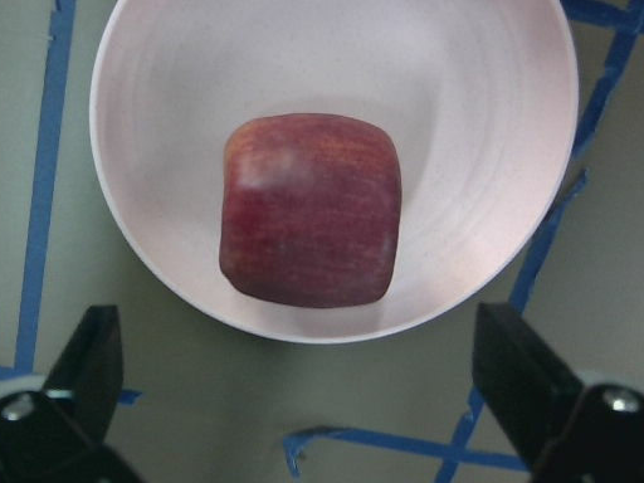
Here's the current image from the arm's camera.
Would you mind estimating how wide the apple is? I need it in cm. Round it. 6 cm
Is the apple or the bowl the nearer one? The apple
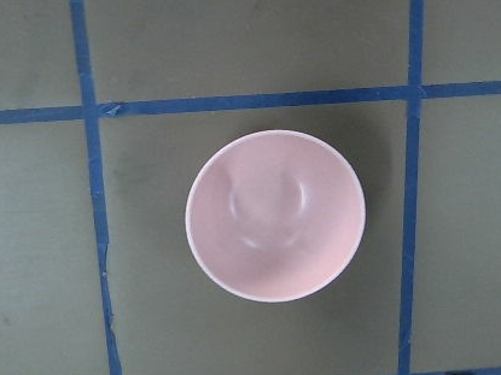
Would you mind estimating how wide the bowl is? I need it in cm. Round it. 12 cm
